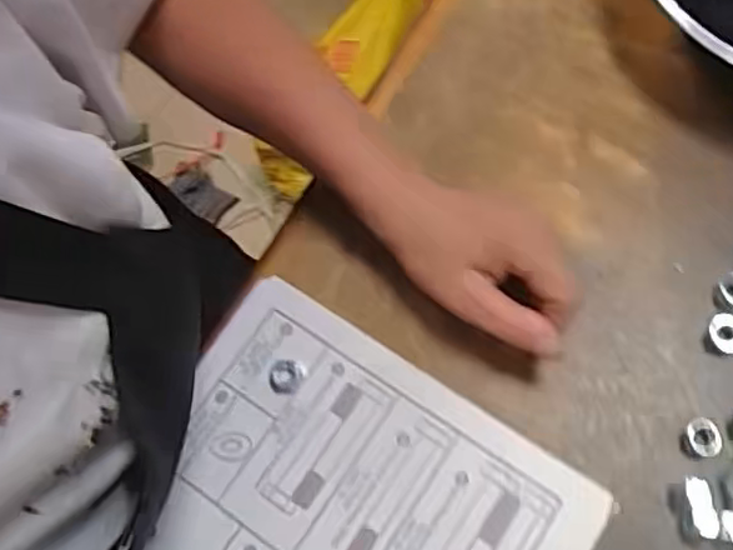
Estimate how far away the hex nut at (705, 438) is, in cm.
40.4
